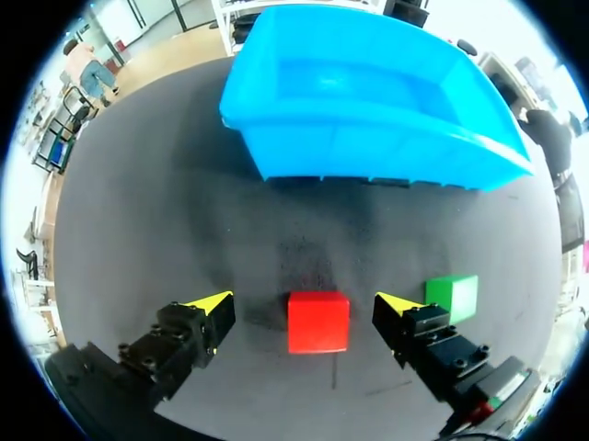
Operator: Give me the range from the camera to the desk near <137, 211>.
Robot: about 12.0 cm
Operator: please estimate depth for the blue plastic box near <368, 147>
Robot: about 8.6 cm
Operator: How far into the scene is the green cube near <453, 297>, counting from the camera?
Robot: about 8.6 cm
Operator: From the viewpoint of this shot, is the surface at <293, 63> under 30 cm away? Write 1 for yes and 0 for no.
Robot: 1
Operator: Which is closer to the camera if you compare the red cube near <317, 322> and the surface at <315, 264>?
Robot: the red cube near <317, 322>
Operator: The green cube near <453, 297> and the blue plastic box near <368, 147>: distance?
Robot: about 10.1 cm
